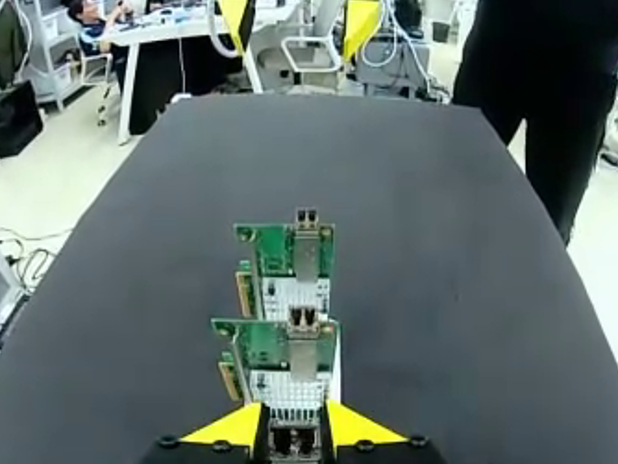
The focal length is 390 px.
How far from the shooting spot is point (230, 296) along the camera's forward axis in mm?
394

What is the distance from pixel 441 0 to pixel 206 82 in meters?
3.744

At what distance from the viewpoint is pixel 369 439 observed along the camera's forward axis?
0.083m

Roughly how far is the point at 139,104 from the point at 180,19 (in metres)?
0.660

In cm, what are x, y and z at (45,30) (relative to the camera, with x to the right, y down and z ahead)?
(-245.4, -197.1, 270.8)

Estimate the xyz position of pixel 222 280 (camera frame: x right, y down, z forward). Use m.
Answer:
(-0.092, 0.051, 0.411)

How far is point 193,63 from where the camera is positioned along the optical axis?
2.284m

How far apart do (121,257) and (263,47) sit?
236.1 cm

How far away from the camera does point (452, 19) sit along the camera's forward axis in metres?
4.357

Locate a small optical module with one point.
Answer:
[295, 461]

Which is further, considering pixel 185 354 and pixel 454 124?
pixel 454 124

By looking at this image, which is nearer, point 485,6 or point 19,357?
point 19,357

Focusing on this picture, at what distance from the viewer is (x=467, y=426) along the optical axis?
10.87 inches

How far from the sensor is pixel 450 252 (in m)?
0.437

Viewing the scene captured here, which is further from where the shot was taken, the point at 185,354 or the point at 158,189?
the point at 158,189

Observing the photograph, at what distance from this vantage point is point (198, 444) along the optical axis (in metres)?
0.079

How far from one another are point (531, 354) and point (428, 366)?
0.111 m

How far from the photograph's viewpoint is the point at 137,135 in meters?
2.505
